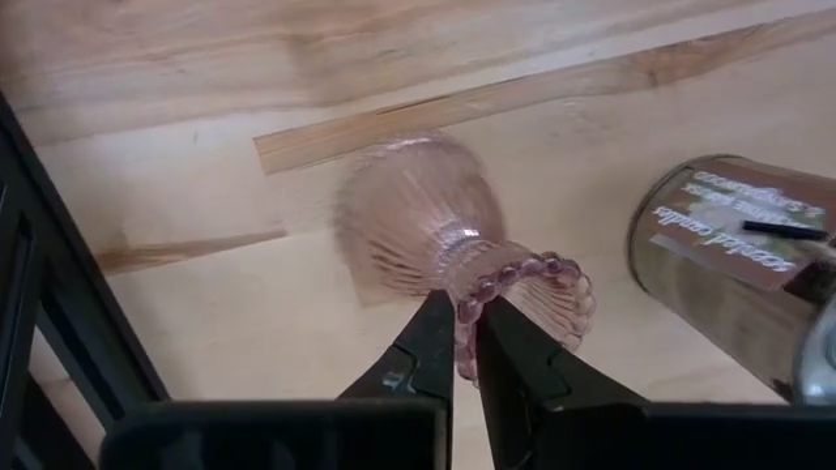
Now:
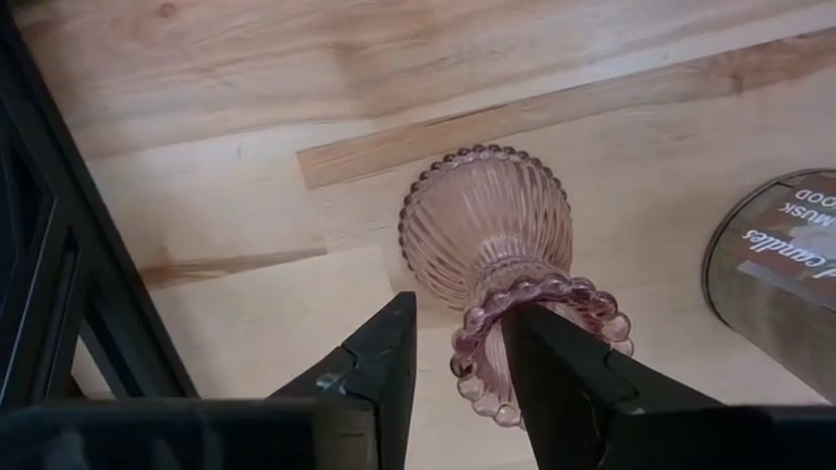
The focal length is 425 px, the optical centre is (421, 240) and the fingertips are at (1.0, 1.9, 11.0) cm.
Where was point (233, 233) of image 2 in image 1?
[191, 217]
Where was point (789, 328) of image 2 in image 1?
[691, 289]
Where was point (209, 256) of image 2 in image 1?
[168, 241]
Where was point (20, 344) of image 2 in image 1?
out of view
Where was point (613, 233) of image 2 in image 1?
[548, 213]
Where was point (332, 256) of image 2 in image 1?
[290, 238]
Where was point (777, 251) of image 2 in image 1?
[679, 223]
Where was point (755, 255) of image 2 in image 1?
[662, 228]
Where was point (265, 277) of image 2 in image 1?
[224, 261]
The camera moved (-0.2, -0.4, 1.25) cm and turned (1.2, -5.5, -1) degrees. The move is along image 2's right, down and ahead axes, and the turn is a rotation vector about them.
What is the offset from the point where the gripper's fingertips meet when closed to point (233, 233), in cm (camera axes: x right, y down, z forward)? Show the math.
Same point in image 1: (191, 217)
Lens distortion: small, but there's too little parallax to triangulate reliably
Estimated depth ≈ 16.9 cm
Right of the camera = (x − centre x) × depth / focal length = (233 − 421) × 16.9 / 425 = -7.5 cm
Down from the camera = (y − centre y) × depth / focal length = (233 − 240) × 16.9 / 425 = -0.3 cm
From the fingertips = (right, down, depth) − fingertips = (-7.5, -0.3, 16.9) − (1.0, 1.9, 11.0) = (-8.5, -2.2, 5.9) cm
Between the fingers? no
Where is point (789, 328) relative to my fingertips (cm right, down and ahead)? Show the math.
Same point in image 1: (691, 289)
Lens distortion: small
With the camera's turn undone = (691, 289) rotated by (-1.2, 5.5, 1) degrees = (752, 307)
Shift in x = 752 − 789 = -37 px
Pixels from centre = 752 − 421 = 331 px
Depth = (focal length × move right − pixels from centre × move ahead) / shift = (425 × (-0.2) − 331 × 1.25) / (-37) = (-85 − 413.75) / (-37) = -498.75 / (-37) = 13.5 cm
Right of the camera ≈ 11.9 cm
Down from the camera ≈ 2.8 cm
From the fingertips = (right, down, depth) − fingertips = (11.9, 2.8, 13.5) − (1.0, 1.9, 11.0) = (10.9, 0.9, 2.5) cm
Between the fingers? no
